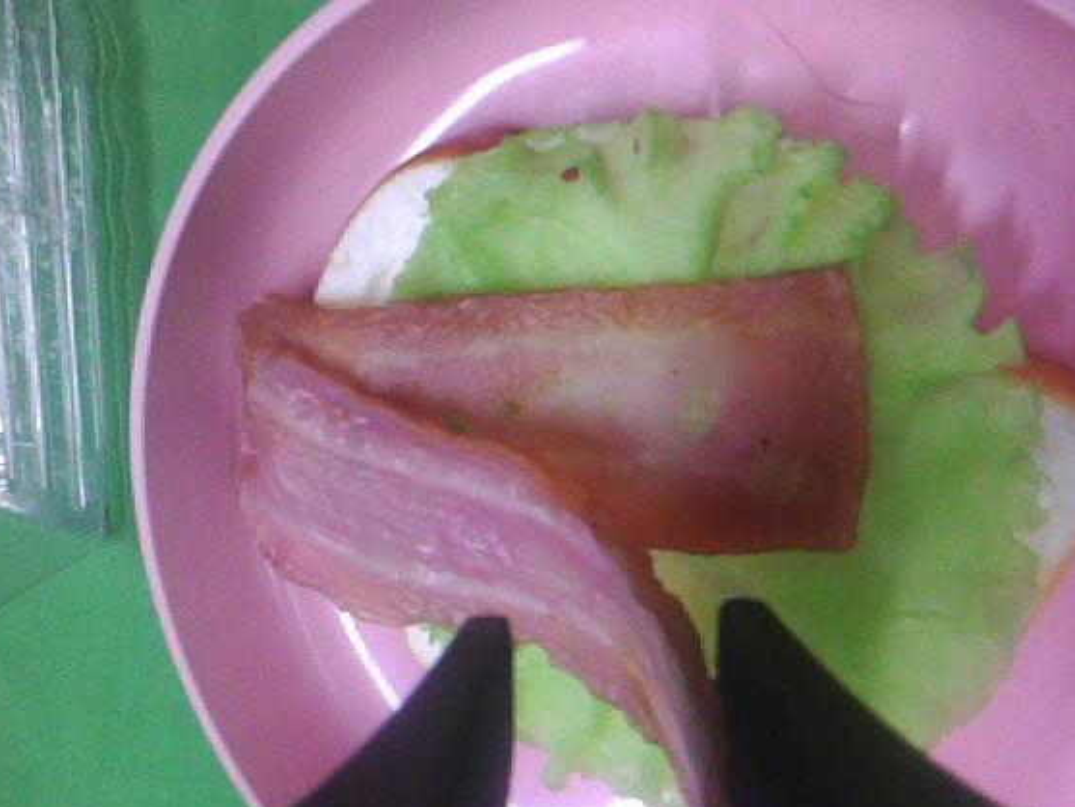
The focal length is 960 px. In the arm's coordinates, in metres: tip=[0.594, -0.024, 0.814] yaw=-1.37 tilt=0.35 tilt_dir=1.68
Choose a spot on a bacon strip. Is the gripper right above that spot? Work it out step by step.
Bacon strip: pixel (410, 520)
Where the gripper would land: (712, 591)
Error right in the image ≈ -0.048 m
Error up in the image ≈ 0.009 m
Image right, in the arm's axes = (cos(yaw), sin(yaw)) = (cos(-1.37), sin(-1.37)) = (0.199, -0.980)
Image up, in the arm's axes = (-sin(yaw), cos(yaw)) = (0.980, 0.199)
Move = error right × image right + error up × image up = -0.048 × (0.199, -0.980) + 0.009 × (0.980, 0.199) = (-0.001, 0.049) m
New position = tip + move = (0.594, -0.024) + (-0.001, 0.049) = (0.593, 0.025) m
Length of the move = √((-0.001)² + 0.049²) = 0.049 m
Lined up (within 0.02 m)? 0.049 ≥ 0.02, so no
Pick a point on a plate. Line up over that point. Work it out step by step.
Plate: pixel (1035, 130)
Where the gripper would land: (712, 591)
Error right in the image ≈ 0.038 m
Error up in the image ≈ 0.070 m
Image right, in the arm's axes = (cos(yaw), sin(yaw)) = (cos(-1.37), sin(-1.37)) = (0.199, -0.980)
Image up, in the arm's axes = (-sin(yaw), cos(yaw)) = (0.980, 0.199)
Move = error right × image right + error up × image up = 0.038 × (0.199, -0.980) + 0.070 × (0.980, 0.199) = (0.076, -0.023) m
New position = tip + move = (0.594, -0.024) + (0.076, -0.023) = (0.670, -0.047) m
Length of the move = √(0.076² + (-0.023)²) = 0.079 m
Already lined up (within 0.02 m)? 0.079 ≥ 0.02, so no
